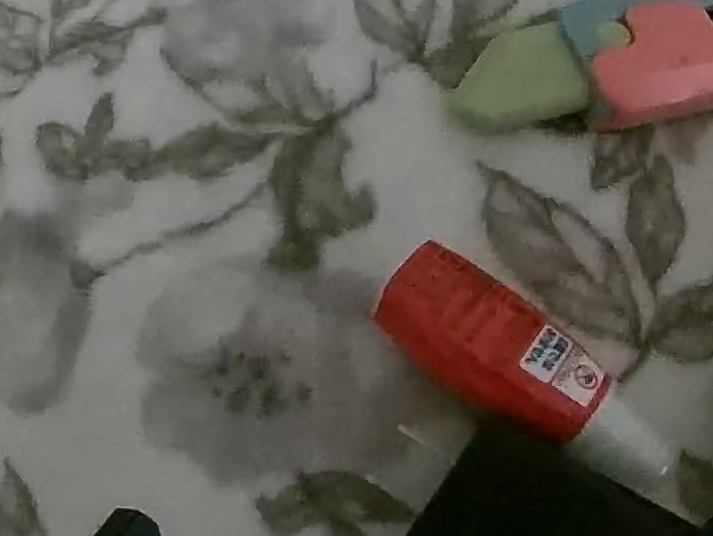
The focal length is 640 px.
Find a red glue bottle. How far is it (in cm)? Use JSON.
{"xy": [482, 339], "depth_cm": 13.2}
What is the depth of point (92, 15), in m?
0.179
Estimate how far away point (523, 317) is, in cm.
13.5
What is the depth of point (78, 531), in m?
0.142
